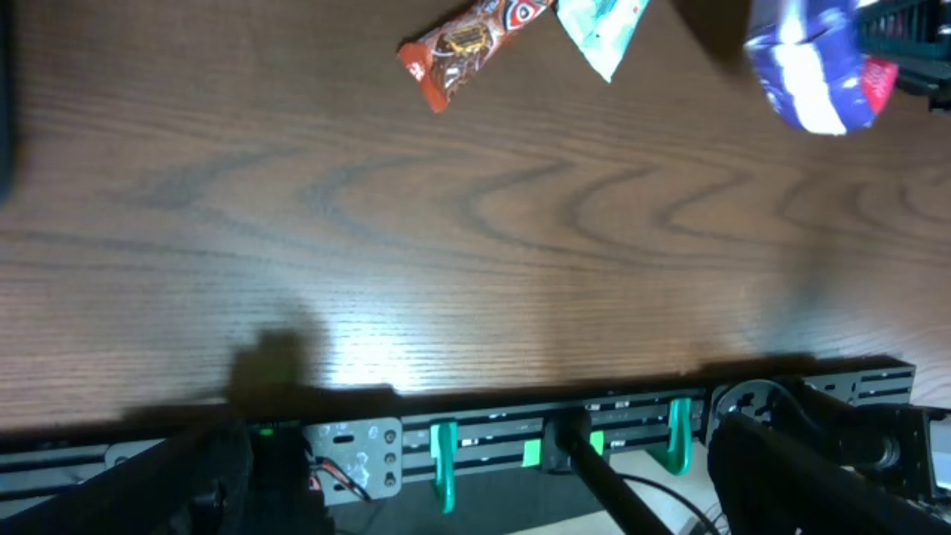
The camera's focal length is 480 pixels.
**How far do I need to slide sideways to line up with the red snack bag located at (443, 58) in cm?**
Left: 2.6 cm

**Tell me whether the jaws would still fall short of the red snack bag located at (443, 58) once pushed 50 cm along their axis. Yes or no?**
No

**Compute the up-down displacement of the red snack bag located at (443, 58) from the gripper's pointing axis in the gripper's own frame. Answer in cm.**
Up: 5.5 cm

